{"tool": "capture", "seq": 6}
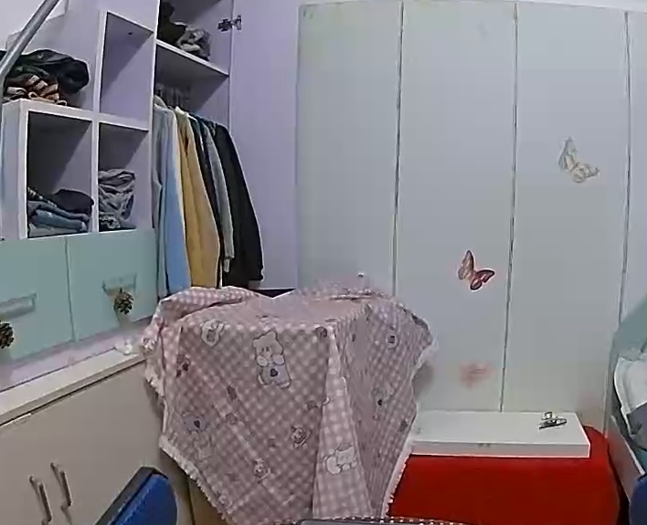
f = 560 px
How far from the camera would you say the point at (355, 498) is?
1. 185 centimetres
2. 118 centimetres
2. 118 centimetres
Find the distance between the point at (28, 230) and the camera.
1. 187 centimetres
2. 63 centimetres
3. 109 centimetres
3. 109 centimetres
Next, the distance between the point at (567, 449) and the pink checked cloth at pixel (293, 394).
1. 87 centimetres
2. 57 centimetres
1. 87 centimetres
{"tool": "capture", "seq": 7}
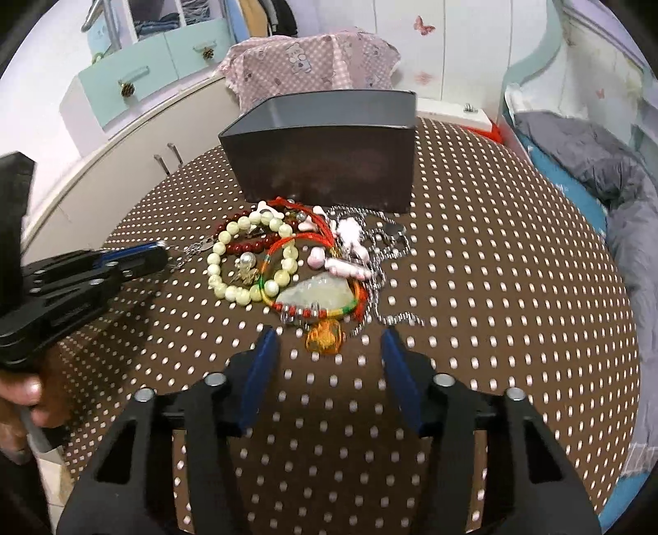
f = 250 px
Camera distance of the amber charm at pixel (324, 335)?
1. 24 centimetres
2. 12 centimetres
2. 12 centimetres
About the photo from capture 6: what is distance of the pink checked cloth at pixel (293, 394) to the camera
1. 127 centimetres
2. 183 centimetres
1. 127 centimetres
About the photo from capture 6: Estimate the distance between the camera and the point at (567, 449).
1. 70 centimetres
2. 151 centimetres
2. 151 centimetres
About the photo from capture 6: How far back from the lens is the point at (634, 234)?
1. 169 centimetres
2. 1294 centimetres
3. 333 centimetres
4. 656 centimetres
1. 169 centimetres
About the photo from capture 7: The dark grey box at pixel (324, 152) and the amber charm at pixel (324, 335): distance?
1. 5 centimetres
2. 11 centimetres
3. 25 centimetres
2. 11 centimetres
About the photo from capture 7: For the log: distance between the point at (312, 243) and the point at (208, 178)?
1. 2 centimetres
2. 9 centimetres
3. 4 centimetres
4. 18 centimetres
4. 18 centimetres
